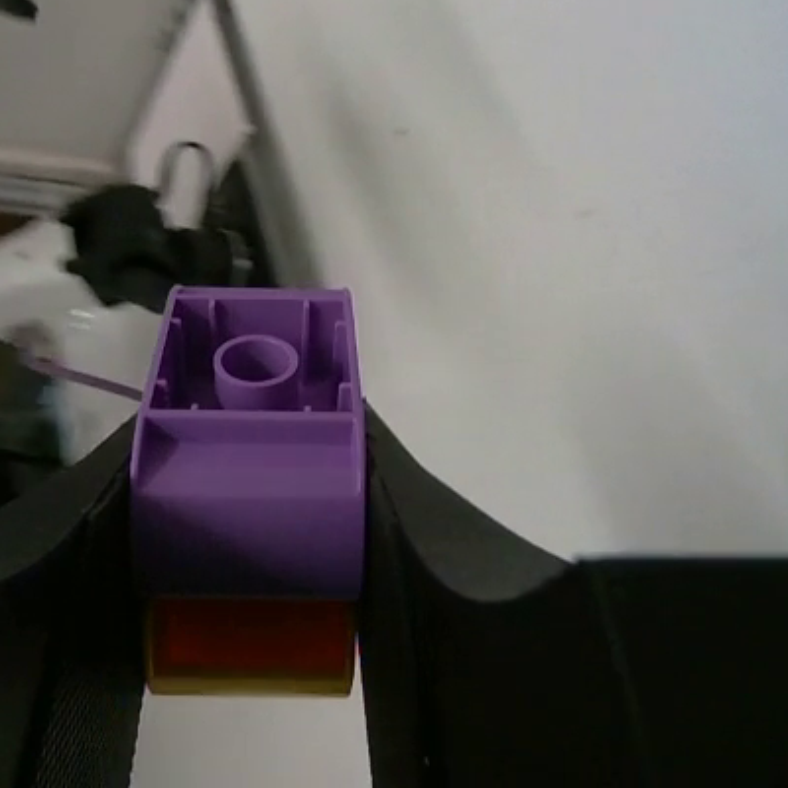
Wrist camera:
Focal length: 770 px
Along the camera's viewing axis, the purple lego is 10.8 centimeters out.
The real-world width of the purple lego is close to 3.2 centimeters.
